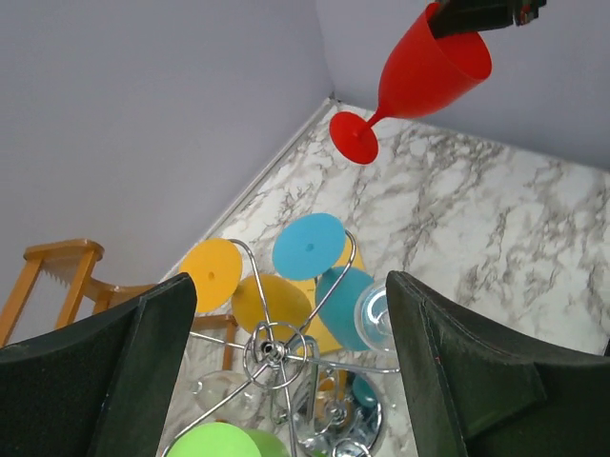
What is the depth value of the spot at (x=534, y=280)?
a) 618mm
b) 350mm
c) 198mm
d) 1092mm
a)
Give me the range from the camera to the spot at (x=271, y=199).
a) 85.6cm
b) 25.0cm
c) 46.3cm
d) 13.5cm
a)
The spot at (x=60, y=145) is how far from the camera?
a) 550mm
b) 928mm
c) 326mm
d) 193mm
a)
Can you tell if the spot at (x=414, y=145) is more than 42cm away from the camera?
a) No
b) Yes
b)
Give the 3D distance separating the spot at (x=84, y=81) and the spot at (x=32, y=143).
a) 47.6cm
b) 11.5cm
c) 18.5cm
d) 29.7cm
b)
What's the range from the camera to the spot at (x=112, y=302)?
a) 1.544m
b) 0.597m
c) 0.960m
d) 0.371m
b)
